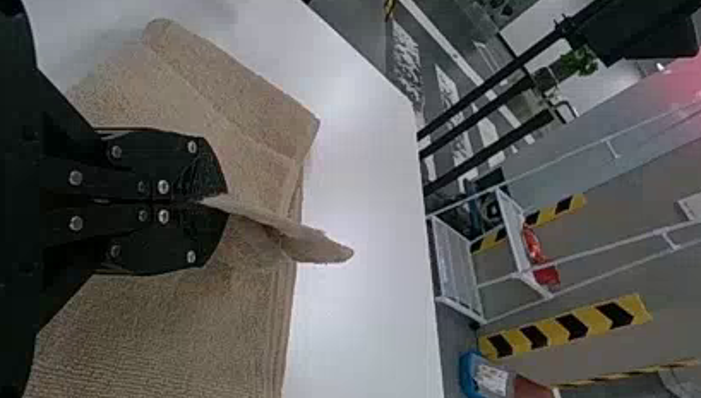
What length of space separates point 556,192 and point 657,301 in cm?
75.3

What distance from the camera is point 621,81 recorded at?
340.07 inches

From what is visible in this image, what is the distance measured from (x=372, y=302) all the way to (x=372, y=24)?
3591mm

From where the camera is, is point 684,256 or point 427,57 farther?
point 427,57

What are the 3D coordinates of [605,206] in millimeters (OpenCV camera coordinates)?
(1331, 40, 1913)

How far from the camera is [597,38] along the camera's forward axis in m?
1.62

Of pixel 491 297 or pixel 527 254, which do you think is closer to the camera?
pixel 527 254

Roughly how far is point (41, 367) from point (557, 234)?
89.52 inches

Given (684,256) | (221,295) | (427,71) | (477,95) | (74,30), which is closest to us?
(221,295)

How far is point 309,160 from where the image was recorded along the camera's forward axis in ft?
1.37

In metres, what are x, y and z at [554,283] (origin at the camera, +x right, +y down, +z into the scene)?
(0.967, 0.402, 1.745)

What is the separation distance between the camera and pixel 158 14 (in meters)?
0.36

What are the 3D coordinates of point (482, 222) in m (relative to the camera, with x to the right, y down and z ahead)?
(0.884, 0.155, 2.482)

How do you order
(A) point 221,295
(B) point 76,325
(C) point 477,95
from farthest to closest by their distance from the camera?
(C) point 477,95
(A) point 221,295
(B) point 76,325

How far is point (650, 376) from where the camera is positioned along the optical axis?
4402mm

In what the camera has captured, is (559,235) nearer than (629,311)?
No

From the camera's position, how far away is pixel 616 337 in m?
1.77

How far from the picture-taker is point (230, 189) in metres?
0.30

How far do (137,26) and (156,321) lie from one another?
0.881 ft

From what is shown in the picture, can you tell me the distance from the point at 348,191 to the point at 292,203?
0.11m

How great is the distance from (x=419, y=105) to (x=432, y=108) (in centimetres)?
33.4

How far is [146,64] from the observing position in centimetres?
30.4

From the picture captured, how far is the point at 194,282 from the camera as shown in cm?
24.0
